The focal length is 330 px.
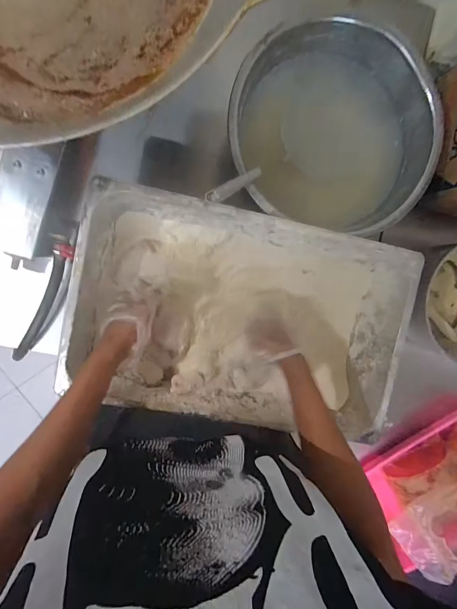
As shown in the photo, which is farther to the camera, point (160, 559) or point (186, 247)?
point (186, 247)

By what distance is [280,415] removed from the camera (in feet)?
1.803

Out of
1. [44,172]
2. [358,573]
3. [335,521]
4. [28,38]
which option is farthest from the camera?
[44,172]

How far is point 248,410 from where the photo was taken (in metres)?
0.557

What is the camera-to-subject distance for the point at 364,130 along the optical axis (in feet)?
1.885

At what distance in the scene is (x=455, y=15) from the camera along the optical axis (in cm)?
62.0

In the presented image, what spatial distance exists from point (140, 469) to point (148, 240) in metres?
0.413

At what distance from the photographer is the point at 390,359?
552mm

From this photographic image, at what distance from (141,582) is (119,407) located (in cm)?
29.0

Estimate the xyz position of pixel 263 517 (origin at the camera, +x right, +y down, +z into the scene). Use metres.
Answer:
(0.030, 0.185, 0.289)

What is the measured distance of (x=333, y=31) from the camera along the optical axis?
536 millimetres

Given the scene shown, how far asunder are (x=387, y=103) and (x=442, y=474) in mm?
711

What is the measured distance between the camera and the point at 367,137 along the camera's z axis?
0.575m

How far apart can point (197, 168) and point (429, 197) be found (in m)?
0.456

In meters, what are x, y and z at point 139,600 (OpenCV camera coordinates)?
(-0.057, 0.189, 0.213)

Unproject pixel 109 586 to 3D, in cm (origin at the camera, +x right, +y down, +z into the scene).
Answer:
(-7.7, 18.4, 21.8)

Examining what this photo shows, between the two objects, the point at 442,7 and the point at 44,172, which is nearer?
the point at 44,172

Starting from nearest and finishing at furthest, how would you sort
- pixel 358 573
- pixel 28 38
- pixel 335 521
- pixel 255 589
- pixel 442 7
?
pixel 255 589 → pixel 358 573 → pixel 335 521 → pixel 28 38 → pixel 442 7

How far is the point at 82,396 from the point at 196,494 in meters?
0.202

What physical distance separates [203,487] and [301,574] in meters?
0.116

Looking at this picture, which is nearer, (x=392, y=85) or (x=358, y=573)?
(x=358, y=573)

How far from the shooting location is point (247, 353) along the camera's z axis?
52.6 centimetres

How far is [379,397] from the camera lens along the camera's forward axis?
56.2 cm
